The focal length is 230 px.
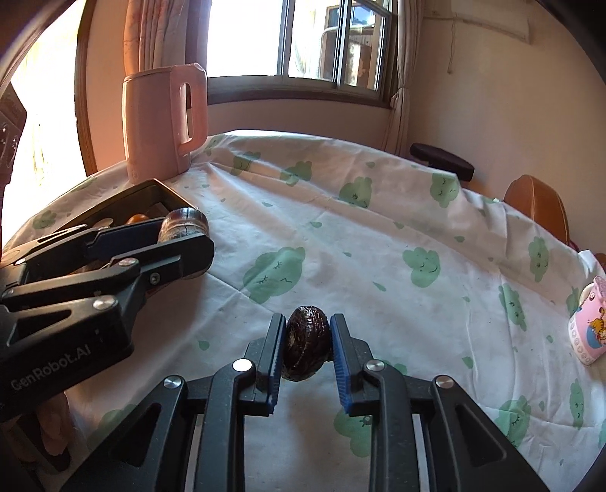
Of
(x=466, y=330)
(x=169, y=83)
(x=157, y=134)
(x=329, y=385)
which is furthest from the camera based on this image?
(x=157, y=134)

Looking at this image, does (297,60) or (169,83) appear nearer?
(169,83)

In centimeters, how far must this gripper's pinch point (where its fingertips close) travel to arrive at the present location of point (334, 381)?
4.3

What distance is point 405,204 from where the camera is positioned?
0.275 meters

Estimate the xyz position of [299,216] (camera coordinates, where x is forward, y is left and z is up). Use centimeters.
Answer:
(26.3, 0.7, 5.1)

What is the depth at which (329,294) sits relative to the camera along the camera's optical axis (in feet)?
0.604

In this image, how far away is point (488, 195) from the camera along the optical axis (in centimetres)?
166.6

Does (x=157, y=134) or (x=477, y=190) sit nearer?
(x=157, y=134)

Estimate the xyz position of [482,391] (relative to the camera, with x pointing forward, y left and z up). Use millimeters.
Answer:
(114, -132, -98)

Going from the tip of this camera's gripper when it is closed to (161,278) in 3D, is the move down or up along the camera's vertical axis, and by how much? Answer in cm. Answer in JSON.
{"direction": "up", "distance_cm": 2.9}

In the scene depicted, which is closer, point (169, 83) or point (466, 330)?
point (466, 330)

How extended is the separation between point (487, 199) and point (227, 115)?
1.225 meters

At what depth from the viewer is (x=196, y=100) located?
0.281 meters

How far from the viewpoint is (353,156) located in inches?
12.22

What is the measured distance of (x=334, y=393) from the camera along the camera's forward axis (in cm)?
12.5

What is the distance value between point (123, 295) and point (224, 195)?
261 mm

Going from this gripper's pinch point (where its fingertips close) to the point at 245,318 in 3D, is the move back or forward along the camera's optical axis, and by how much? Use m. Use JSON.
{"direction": "forward", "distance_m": 0.031}

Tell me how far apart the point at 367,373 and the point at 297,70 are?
1.686m

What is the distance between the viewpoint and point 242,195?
28.8 cm

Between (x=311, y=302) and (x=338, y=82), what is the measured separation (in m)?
1.829

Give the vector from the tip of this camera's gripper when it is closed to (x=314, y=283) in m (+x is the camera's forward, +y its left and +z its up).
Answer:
(0.063, -0.006, 0.018)

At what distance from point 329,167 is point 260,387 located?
31.0 centimetres

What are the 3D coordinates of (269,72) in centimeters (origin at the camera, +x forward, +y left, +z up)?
(105.5, 21.9, 114.0)

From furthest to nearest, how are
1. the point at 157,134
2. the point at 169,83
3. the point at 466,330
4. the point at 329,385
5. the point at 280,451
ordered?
the point at 157,134, the point at 169,83, the point at 466,330, the point at 329,385, the point at 280,451

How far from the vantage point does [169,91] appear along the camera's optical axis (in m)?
0.260

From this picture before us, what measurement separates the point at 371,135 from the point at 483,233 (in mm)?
1980

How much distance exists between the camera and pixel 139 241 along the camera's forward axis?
11.5 cm
